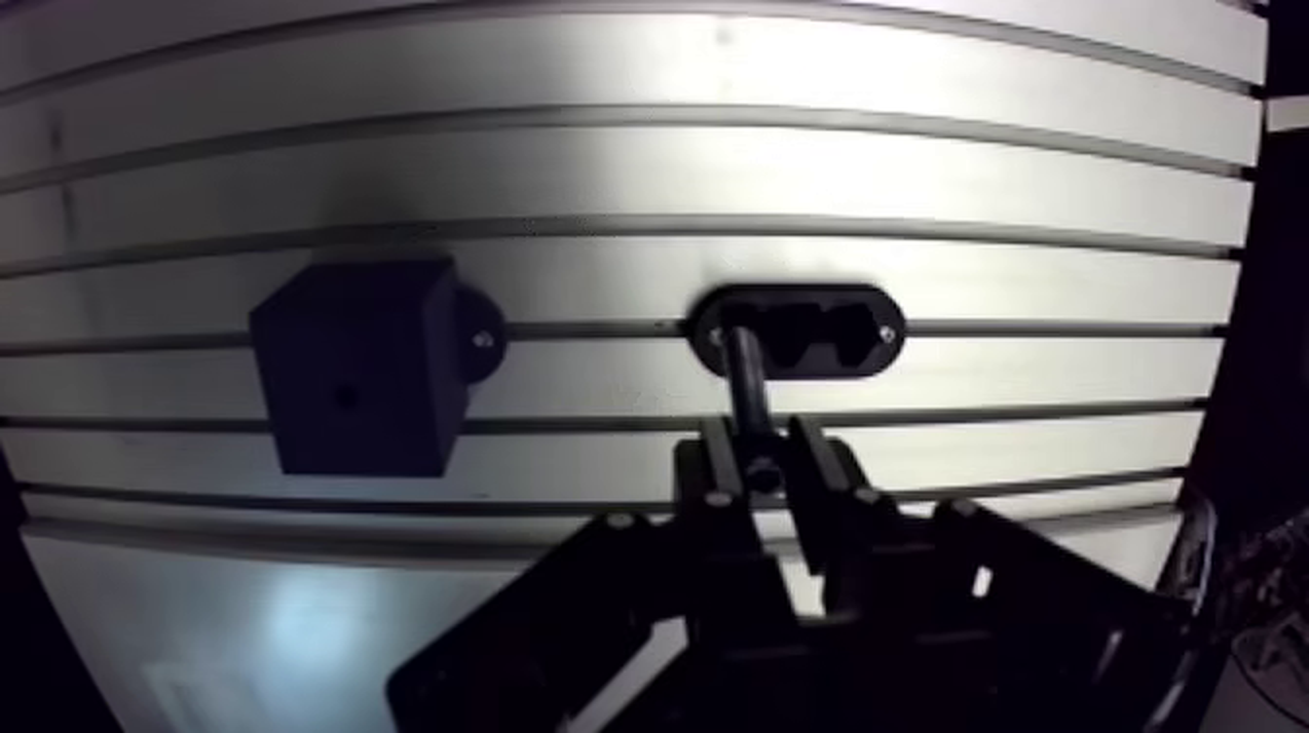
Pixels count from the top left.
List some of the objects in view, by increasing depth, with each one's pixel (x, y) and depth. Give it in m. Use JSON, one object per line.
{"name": "dark purple box", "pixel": [359, 365], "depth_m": 0.279}
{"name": "black oval socket plate", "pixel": [805, 332], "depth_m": 0.329}

